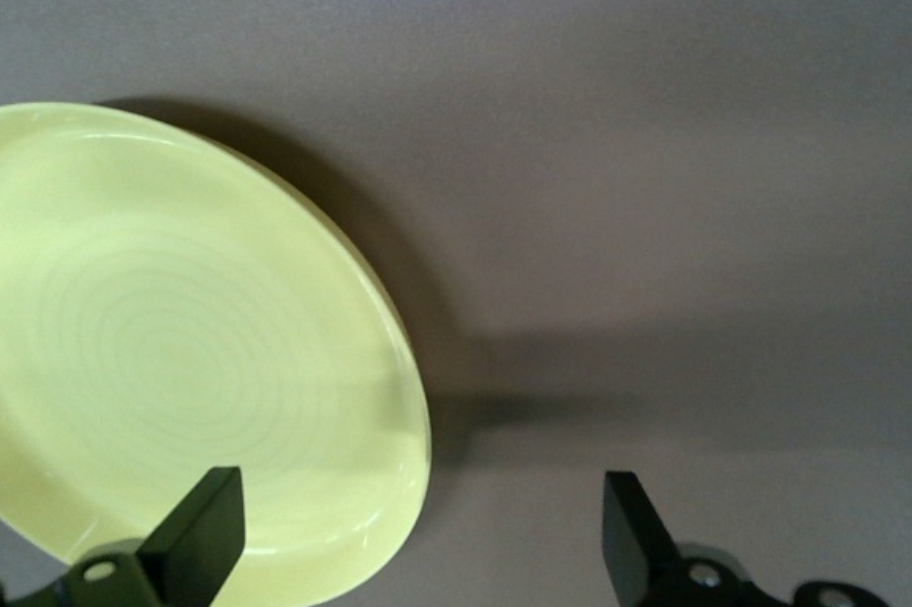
Question: How far off is the yellow plate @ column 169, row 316 from the fingertips in each gripper direction?
Answer: left by 8.4 cm, then up by 3.9 cm, then forward by 3.5 cm

